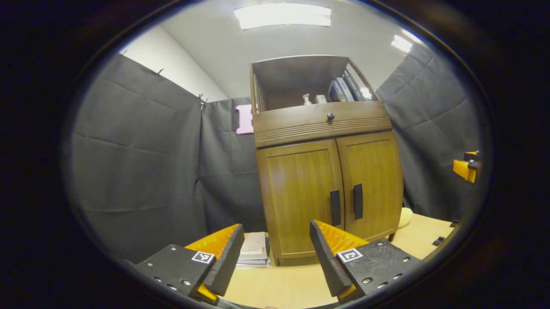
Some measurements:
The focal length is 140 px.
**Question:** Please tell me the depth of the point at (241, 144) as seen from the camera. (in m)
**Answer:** 1.240 meters

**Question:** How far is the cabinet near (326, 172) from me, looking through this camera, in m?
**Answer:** 0.507 meters

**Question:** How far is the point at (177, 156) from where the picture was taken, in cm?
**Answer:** 86.4 centimeters

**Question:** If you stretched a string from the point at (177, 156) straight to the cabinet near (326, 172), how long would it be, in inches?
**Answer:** 39.8 inches

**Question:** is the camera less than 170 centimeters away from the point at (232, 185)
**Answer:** Yes

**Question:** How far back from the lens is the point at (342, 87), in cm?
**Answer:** 69.9 centimeters

